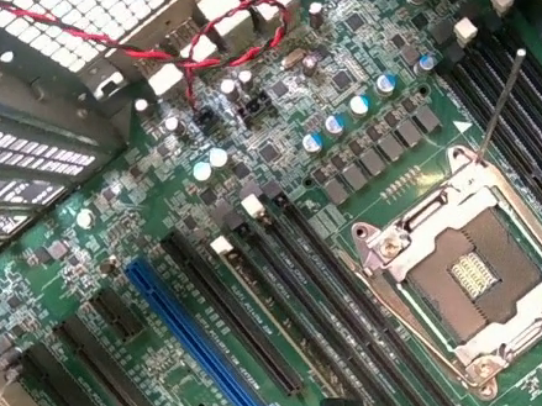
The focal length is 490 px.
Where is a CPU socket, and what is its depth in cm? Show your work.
Position in the image: (472, 264)
Edge pixels: (416, 205), (529, 348)
Apparent span = √((529 - 416)² + (348 - 205)²) = 182 px
Real span ≈ 8.4 cm
Distance = focal length × real span / apparent span = 490 × 8.4 / 182 = 22.6 cm
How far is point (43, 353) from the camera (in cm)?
21.6
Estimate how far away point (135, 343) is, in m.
0.223
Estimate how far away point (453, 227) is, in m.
0.218
